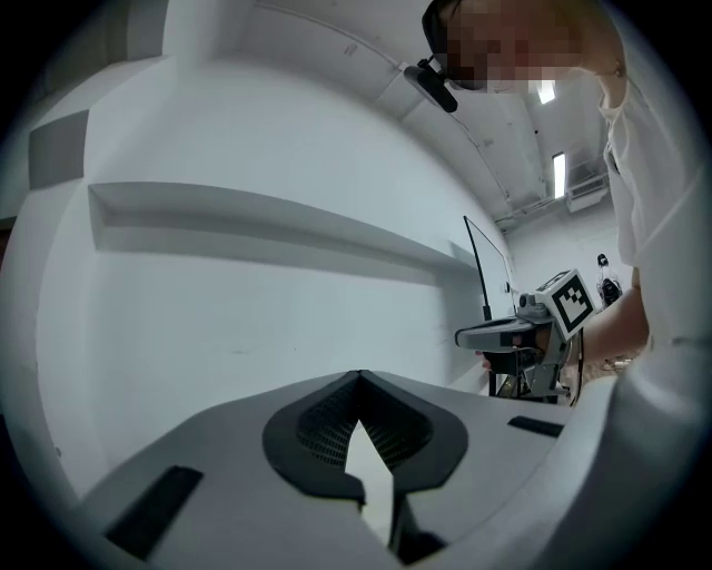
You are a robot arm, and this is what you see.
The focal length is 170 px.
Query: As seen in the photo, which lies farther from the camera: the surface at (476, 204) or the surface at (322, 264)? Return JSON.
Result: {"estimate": "surface at (476, 204)"}
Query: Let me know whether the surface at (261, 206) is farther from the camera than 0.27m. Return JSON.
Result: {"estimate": true}
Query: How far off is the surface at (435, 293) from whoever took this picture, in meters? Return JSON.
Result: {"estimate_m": 1.113}
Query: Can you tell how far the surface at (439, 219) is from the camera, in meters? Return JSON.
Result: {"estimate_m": 1.107}
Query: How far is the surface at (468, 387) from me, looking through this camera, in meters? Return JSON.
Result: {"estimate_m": 1.157}
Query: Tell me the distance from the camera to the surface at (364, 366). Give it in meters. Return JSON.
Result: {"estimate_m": 0.659}
